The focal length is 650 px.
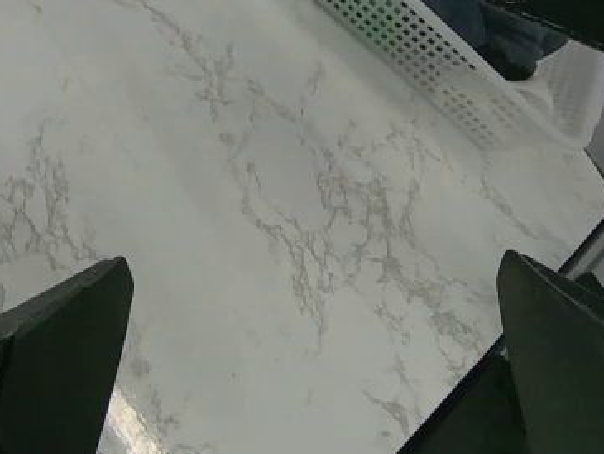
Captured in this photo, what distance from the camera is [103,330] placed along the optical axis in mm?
133

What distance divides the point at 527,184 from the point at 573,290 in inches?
24.53

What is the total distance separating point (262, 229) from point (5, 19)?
246mm

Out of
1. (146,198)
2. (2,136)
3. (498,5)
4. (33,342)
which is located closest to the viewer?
(33,342)

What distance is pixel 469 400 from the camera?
1.840 feet

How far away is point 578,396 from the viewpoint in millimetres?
104

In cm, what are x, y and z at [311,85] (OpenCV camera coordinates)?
(0.9, -13.1, 59.6)

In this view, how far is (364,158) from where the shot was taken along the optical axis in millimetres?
599

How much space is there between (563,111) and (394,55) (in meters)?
0.18

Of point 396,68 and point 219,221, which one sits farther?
point 396,68

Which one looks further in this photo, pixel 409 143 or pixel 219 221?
pixel 409 143

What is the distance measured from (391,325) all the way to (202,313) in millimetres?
168

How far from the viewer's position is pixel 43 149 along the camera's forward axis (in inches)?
17.76

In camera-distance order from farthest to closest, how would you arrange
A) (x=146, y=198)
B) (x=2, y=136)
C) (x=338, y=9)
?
(x=338, y=9)
(x=146, y=198)
(x=2, y=136)

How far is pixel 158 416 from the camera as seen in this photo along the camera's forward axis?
432 millimetres

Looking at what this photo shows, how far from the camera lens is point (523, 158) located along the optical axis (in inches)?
28.30

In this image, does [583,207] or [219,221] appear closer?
[219,221]

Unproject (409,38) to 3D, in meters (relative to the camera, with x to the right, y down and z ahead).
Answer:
(0.100, -0.176, 0.594)

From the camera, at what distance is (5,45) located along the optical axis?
461mm

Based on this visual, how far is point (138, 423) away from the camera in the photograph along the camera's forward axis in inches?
16.75

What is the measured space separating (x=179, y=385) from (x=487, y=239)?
346mm

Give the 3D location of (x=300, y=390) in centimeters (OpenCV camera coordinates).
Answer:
(-0.1, 12.0, 49.0)

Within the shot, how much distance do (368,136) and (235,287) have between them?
209 millimetres
